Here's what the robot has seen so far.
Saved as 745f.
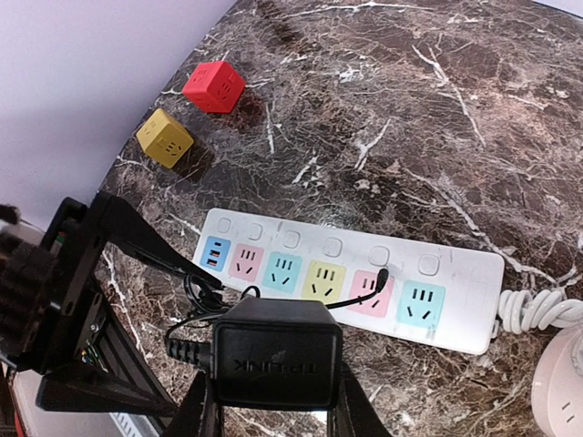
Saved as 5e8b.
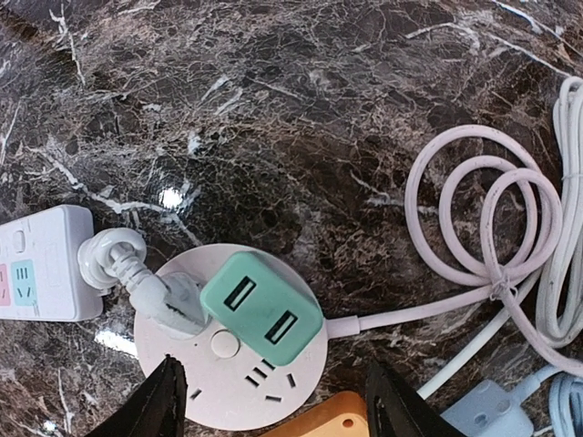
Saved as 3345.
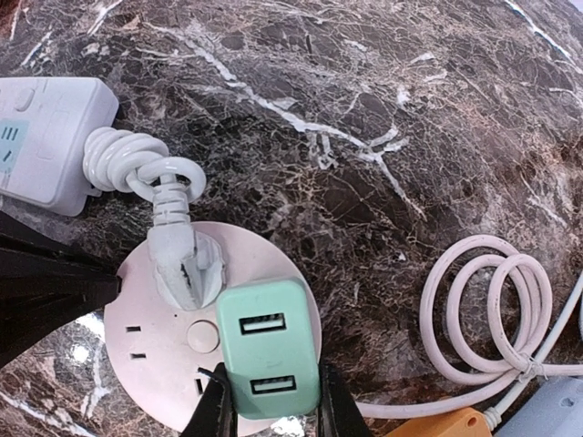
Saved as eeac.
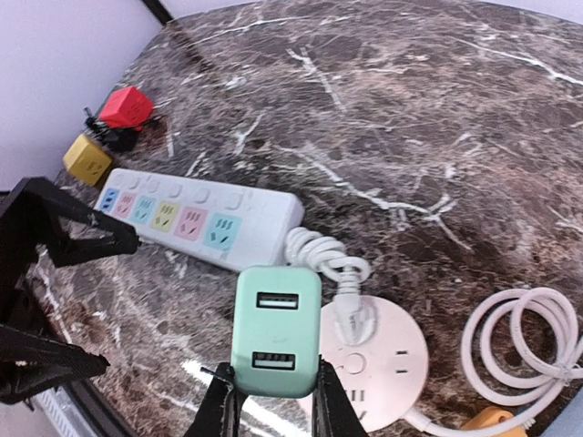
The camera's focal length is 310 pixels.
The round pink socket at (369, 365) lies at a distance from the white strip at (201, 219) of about 20.3 centimeters.
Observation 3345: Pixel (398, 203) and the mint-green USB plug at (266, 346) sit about 11.8 centimeters from each other.
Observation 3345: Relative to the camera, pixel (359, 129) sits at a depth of 17.1 centimeters.
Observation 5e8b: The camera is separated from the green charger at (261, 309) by 10.1 centimeters.
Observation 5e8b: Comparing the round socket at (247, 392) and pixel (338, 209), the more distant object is pixel (338, 209).
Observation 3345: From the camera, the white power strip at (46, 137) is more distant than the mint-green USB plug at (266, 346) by 5.5 centimeters.
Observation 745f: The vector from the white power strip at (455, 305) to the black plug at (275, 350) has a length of 18.2 centimeters.
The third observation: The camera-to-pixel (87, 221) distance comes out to 15.9 centimeters.
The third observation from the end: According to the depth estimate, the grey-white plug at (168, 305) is 12.4 centimeters from the camera.
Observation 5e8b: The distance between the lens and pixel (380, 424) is 7.8 centimeters.
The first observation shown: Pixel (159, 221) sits 43.2 centimeters from the camera.
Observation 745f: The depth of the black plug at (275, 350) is 7.8 centimeters.
